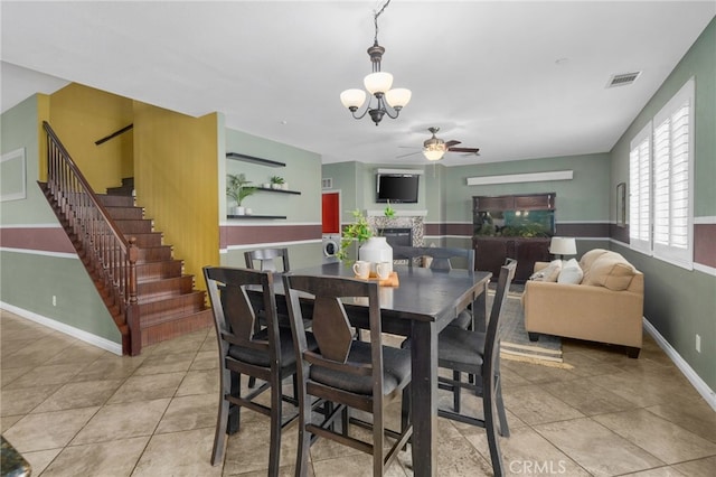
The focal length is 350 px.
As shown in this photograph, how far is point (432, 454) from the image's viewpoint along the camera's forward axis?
57.2 inches

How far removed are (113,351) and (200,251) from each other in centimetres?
146

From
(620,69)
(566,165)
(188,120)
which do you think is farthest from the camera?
(566,165)

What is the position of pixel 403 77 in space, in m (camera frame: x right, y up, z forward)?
(0.42, 1.48, 3.21)

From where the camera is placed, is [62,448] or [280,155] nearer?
[62,448]

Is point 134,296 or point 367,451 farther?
point 134,296

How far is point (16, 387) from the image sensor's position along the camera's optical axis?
2725mm

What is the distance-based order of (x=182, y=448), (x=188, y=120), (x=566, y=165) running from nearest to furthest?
(x=182, y=448), (x=188, y=120), (x=566, y=165)

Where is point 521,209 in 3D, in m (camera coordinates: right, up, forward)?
(3.27, 0.57, 6.94)

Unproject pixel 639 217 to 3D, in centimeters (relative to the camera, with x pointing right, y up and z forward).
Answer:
(339, 25, 420)

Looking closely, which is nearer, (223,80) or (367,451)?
(367,451)

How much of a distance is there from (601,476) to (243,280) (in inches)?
77.7

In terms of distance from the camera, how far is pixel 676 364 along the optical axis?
9.66 feet

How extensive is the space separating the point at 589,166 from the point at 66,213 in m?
8.30

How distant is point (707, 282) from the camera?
8.02 ft

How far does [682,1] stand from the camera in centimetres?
214

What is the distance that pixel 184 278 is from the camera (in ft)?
14.3

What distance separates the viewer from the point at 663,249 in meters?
3.31

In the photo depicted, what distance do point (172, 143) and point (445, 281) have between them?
4265 millimetres

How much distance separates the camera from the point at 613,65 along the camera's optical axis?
2.99 meters

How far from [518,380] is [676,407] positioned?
0.95 meters

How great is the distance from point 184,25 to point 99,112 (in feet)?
14.5

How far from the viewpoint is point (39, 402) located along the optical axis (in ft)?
8.19
